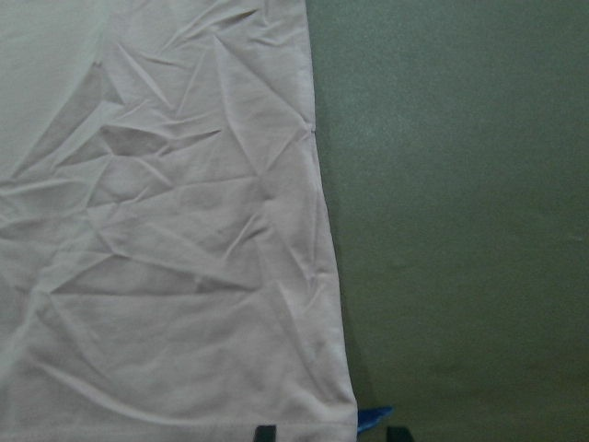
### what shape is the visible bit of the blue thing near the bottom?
It's a small, narrow piece that tapers to a point on the right.

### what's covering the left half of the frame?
a pale, wrinkled cloth

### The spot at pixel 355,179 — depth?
Close to 196 millimetres.

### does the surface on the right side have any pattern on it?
No, it's a plain dark greenish-grey with no obvious pattern.

